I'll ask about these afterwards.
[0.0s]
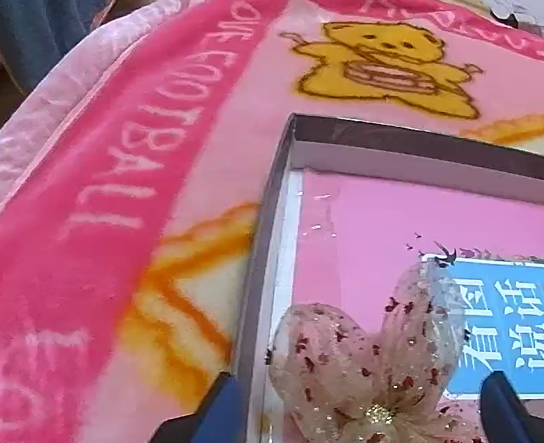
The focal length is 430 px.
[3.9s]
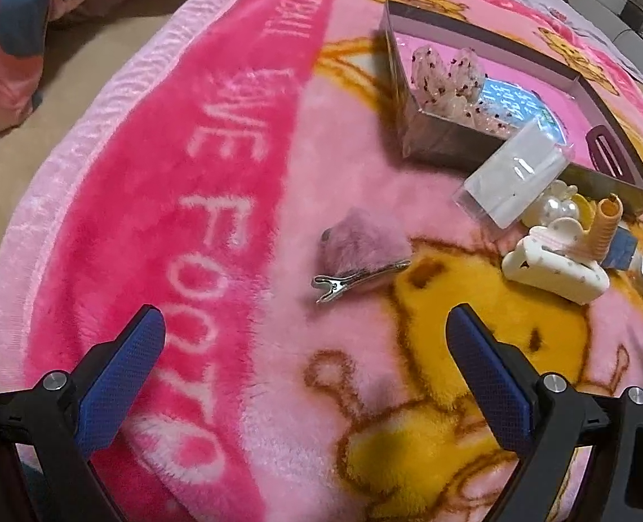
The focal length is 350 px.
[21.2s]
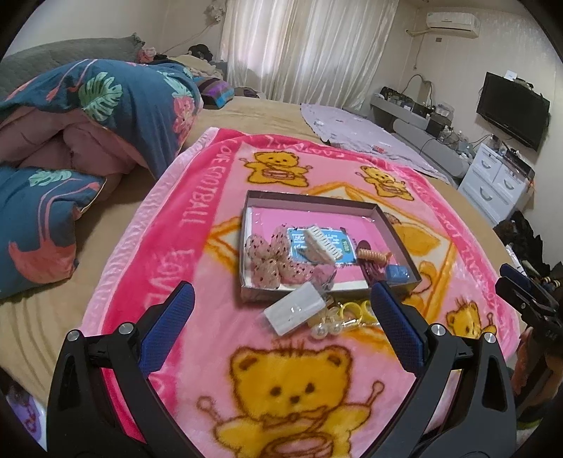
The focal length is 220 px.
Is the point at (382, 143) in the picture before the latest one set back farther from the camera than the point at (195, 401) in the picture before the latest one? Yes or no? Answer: yes
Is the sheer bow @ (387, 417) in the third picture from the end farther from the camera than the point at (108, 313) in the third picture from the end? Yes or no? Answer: no
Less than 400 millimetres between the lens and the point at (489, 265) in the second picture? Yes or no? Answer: yes
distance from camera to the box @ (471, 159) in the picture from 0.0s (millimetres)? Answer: 249
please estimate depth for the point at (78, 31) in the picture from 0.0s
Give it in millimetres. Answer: 315
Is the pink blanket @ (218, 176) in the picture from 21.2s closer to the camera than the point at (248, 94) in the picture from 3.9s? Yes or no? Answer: no
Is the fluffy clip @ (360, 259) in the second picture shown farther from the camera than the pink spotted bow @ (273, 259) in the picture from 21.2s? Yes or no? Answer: no
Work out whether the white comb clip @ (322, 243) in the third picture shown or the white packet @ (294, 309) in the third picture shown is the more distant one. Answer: white comb clip
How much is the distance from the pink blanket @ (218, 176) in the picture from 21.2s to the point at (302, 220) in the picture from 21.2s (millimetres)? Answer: 239
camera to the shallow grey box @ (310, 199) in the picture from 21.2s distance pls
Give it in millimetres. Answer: 458
